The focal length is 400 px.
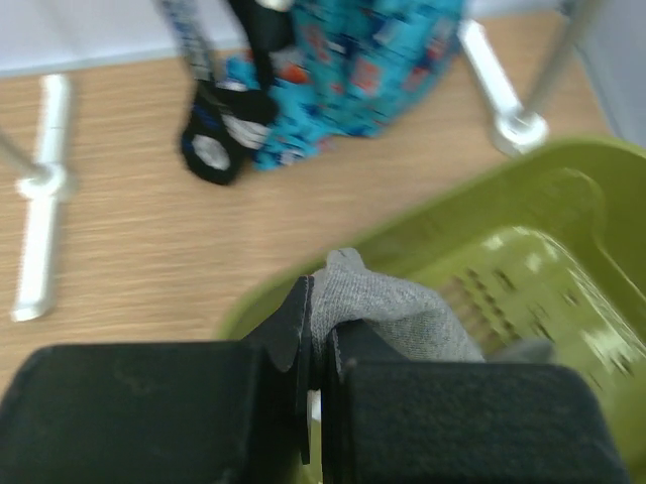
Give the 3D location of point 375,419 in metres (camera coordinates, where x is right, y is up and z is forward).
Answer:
(0.004, -0.014, 0.031)

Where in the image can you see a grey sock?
(404,313)

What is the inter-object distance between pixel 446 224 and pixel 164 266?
0.33 metres

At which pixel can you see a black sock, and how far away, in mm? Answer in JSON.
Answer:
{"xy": [217, 131], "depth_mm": 435}

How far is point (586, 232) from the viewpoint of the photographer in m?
0.39

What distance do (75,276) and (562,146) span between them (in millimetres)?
540

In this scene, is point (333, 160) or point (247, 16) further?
point (333, 160)

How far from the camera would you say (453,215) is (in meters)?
0.34

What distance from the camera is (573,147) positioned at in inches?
12.44

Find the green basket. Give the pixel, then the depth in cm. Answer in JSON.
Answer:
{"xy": [565, 202], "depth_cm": 37.4}

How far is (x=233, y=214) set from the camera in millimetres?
500

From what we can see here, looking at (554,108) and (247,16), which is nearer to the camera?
(247,16)

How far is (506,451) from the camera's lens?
0.03 metres

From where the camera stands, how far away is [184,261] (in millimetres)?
480

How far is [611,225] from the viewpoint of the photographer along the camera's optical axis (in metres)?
0.36

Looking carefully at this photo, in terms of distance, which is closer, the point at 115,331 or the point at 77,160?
the point at 115,331

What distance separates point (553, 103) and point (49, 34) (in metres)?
0.74

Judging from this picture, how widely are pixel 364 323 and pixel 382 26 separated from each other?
35.3cm

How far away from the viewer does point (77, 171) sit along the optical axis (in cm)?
54.3

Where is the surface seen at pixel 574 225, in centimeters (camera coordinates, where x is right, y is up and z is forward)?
(25.0, 1.6, 39.1)
